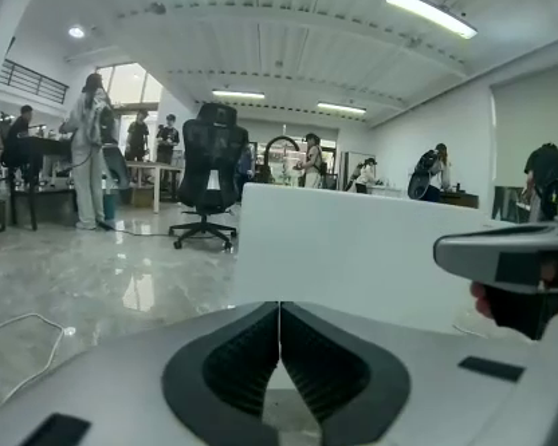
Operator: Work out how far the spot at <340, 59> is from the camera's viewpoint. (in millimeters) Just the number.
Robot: 2760
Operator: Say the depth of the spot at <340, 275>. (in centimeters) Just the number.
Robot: 44.0
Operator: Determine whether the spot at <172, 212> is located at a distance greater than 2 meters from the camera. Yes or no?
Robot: yes
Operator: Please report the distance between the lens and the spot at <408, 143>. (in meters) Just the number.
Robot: 4.016
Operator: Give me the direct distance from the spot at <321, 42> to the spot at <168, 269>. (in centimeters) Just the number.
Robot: 358.1
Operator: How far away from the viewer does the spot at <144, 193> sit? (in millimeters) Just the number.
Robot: 3121
